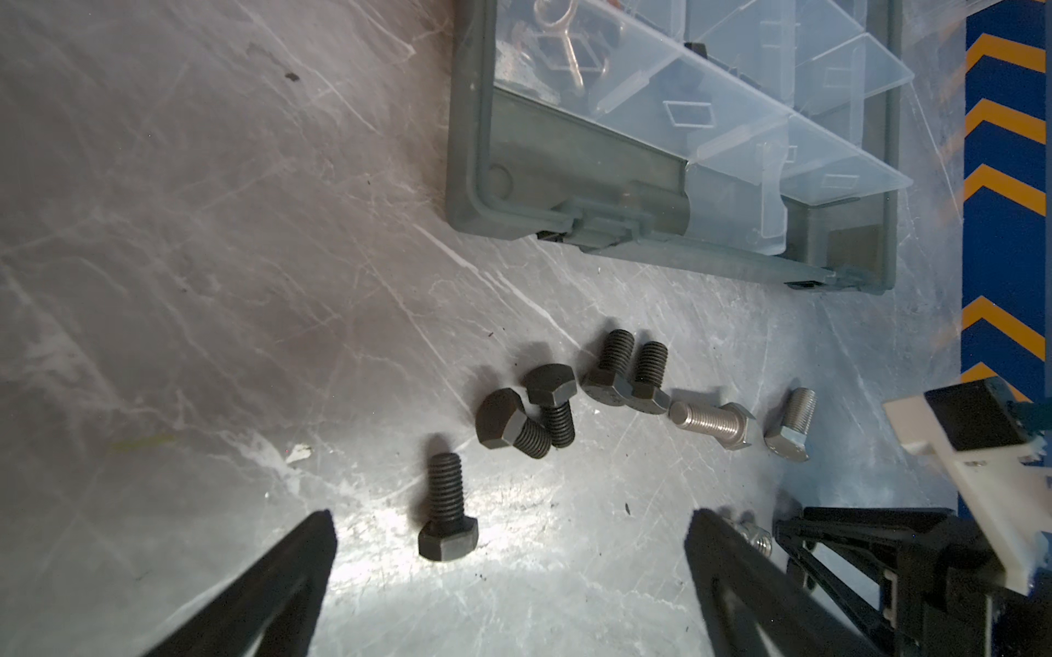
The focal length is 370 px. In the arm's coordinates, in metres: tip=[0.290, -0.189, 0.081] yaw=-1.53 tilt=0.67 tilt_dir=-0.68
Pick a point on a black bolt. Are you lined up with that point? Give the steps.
Black bolt: pixel (447, 539)
Where the gripper would land if it went straight down: (440, 462)
Offset right in the picture: about 0.000 m
Offset up in the picture: about -0.024 m
Picture right, in the arm's axes = (cos(yaw), sin(yaw)) = (cos(-1.53), sin(-1.53)) = (0.041, -0.999)
Picture up, in the arm's axes = (-sin(yaw), cos(yaw)) = (0.999, 0.041)
Move = offset right * picture right + offset up * picture up = 0.000 * (0.041, -0.999) + (-0.024) * (0.999, 0.041) = (-0.024, -0.001) m
Goal = tip + move = (0.290, -0.189) + (-0.024, -0.001) = (0.266, -0.190) m
Distance to move = sqrt((-0.024)^2 + (-0.001)^2) = 0.024 m
Lined up (within 0.02 m)? 0.024 >= 0.02, so no
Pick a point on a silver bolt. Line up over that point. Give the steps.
Silver bolt: pixel (729, 422)
Where the gripper would land if it went straight down: (440, 462)
Offset right in the picture: about 0.171 m
Offset up in the picture: about -0.002 m
Picture right, in the arm's axes = (cos(yaw), sin(yaw)) = (cos(-1.53), sin(-1.53)) = (0.041, -0.999)
Picture up, in the arm's axes = (-sin(yaw), cos(yaw)) = (0.999, 0.041)
Move = offset right * picture right + offset up * picture up = 0.171 * (0.041, -0.999) + (-0.002) * (0.999, 0.041) = (0.005, -0.171) m
Goal = tip + move = (0.290, -0.189) + (0.005, -0.171) = (0.295, -0.360) m
Distance to move = sqrt(0.005^2 + (-0.171)^2) = 0.171 m
Lined up before the move (within 0.02 m)? 0.171 >= 0.02, so no
